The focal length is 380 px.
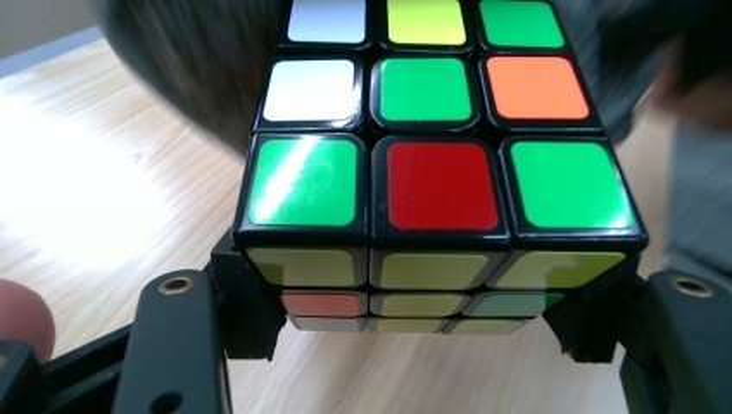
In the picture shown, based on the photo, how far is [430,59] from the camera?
0.250 feet

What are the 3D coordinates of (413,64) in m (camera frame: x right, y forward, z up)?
(0.010, 0.075, 0.029)

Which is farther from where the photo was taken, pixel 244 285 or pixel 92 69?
pixel 92 69

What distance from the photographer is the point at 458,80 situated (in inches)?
2.89

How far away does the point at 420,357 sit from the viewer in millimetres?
173

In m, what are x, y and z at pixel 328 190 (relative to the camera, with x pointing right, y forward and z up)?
(-0.006, 0.063, 0.003)

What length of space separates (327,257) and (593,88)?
0.329 feet

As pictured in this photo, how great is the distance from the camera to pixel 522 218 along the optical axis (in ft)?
0.20

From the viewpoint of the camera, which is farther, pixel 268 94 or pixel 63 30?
pixel 63 30

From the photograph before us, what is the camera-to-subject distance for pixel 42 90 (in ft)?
1.20

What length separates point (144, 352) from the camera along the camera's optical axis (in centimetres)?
5.4

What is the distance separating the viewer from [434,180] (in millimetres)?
64

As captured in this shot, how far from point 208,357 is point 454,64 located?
6.8 centimetres

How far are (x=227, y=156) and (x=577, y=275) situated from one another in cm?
26.3

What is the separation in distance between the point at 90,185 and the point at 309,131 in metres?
0.27

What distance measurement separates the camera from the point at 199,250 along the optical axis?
22.1cm

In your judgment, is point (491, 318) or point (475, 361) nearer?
point (491, 318)

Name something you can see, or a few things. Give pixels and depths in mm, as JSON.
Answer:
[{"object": "cube", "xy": [432, 112], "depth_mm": 70}]
